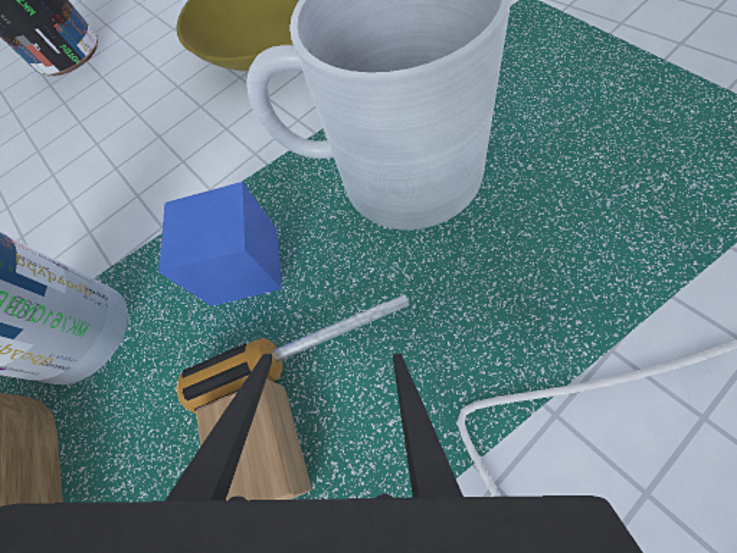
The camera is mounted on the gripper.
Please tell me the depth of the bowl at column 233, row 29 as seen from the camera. 32.0 cm.
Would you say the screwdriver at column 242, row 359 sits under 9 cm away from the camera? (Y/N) N.
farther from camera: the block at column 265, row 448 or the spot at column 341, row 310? The spot at column 341, row 310.
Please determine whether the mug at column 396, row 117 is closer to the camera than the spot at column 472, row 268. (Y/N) Y.
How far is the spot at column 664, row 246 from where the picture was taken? 18.2 cm.
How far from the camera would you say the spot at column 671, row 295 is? 17.2 cm.
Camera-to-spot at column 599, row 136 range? 21.7 cm.
